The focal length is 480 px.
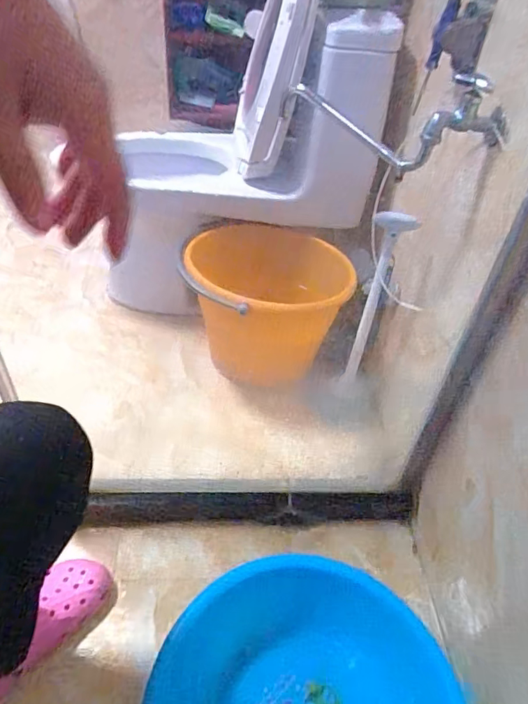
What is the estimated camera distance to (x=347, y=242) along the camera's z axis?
3.359ft

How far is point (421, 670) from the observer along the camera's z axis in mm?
632

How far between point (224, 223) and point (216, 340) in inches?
11.07

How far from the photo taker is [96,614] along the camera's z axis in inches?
27.68

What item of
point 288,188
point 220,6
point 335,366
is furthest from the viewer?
point 220,6

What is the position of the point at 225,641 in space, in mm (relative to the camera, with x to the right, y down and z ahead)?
(-53, 399, 663)

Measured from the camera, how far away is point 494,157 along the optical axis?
2.128 feet

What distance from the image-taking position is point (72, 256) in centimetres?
123.6

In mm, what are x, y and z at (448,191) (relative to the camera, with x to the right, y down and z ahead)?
(300, -262, 785)

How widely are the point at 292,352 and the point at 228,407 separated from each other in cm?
18.9

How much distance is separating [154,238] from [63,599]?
70.9 centimetres

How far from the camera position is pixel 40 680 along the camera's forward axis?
64.3 centimetres

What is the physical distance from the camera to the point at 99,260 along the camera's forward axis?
1.218 meters

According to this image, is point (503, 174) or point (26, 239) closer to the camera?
point (503, 174)

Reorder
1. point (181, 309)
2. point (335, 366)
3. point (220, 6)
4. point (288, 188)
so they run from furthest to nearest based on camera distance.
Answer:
point (220, 6) → point (181, 309) → point (335, 366) → point (288, 188)

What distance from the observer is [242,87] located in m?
1.256

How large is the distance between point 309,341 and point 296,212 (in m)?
0.277

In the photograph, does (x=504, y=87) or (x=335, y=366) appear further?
(x=335, y=366)

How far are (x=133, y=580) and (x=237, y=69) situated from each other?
49.06 inches

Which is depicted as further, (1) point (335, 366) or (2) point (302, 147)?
(1) point (335, 366)

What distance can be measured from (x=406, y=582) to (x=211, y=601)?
35.2cm

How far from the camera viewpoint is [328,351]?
3.473 feet

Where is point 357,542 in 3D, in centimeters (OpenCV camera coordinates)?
(16.3, 33.2, 83.9)
